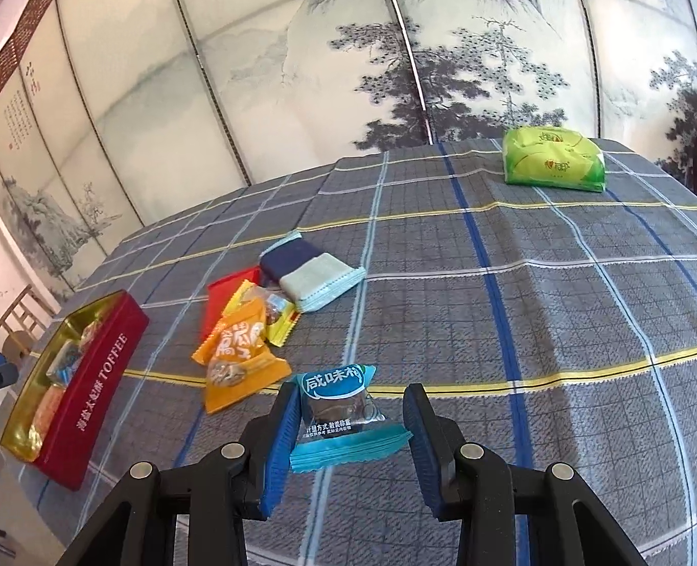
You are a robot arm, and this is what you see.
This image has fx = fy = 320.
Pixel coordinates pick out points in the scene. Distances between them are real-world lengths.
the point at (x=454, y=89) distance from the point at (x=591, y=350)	65.1 cm
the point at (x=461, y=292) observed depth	22.5 cm
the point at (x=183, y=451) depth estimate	17.4 cm
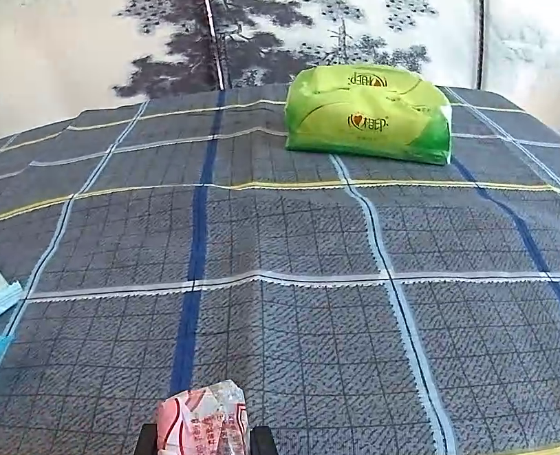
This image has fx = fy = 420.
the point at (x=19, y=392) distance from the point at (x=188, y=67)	61.2 cm
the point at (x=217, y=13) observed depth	61.8 cm
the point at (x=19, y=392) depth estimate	15.7 cm
